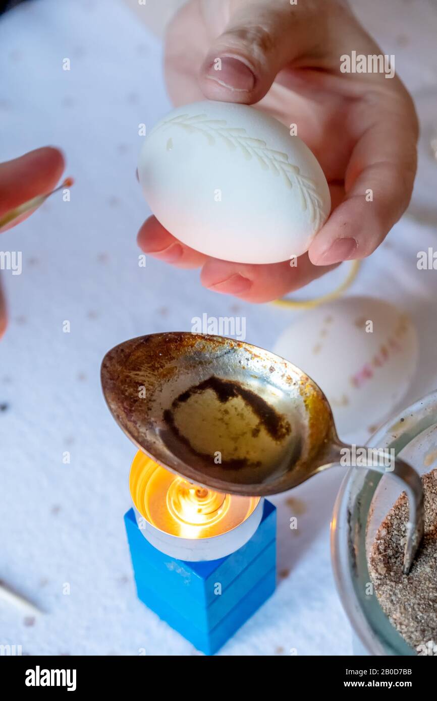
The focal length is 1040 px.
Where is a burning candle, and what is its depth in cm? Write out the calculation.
Location: (189, 514)
Edges: (129, 485), (248, 539)
Apparent size = √((248 - 129)² + (539 - 485)²) = 131 px
Real size ≈ 3.7 cm
Depth = focal length × real size / apparent size = 1040 × 3.7 / 131 = 29.4 cm
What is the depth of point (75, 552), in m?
0.334
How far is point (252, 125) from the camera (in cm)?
29.9
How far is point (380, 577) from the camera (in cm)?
28.1
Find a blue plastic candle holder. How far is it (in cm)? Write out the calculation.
Location: (205, 583)
Edges: (137, 590), (274, 576)
Apparent size = √((274 - 137)² + (590 - 576)²) = 138 px
Real size ≈ 4.0 cm
Depth = focal length × real size / apparent size = 1040 × 4.0 / 138 = 30.1 cm
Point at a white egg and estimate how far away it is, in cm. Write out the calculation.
Location: (233, 183)
Edges: (145, 140), (320, 226)
Apparent size = √((320 - 145)² + (226 - 140)²) = 195 px
Real size ≈ 5.6 cm
Depth = focal length × real size / apparent size = 1040 × 5.6 / 195 = 29.9 cm
